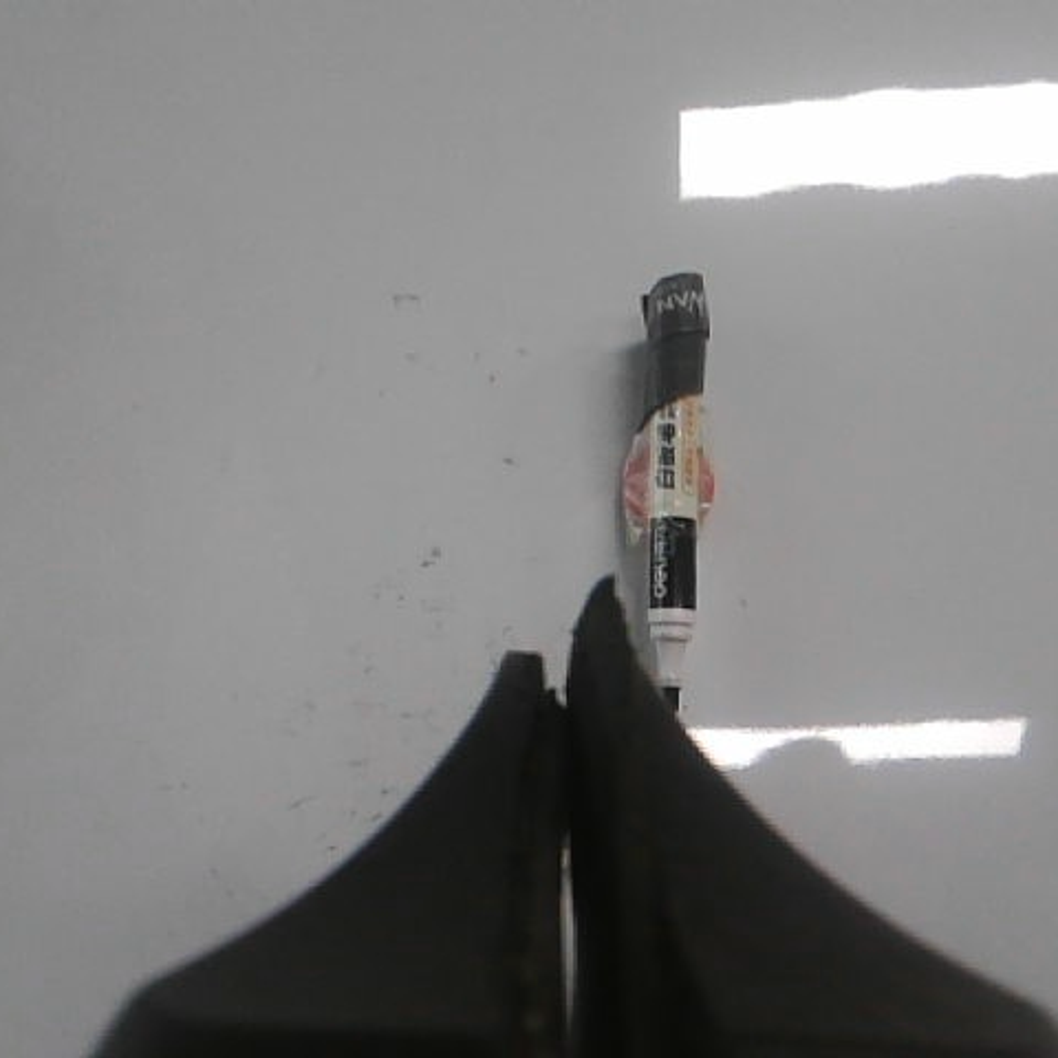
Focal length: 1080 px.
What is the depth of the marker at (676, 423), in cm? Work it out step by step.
Physical size: about 13.4 cm
Edges: (674, 276), (680, 697)
Size in the image = sqrt((680 - 674)^2 + (697 - 276)^2) = 421 px
Depth = focal length * physical size / size in the image = 1080 * 13.4 / 421 = 34.4 cm
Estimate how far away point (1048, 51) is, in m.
0.400
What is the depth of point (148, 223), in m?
0.388
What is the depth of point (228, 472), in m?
0.361
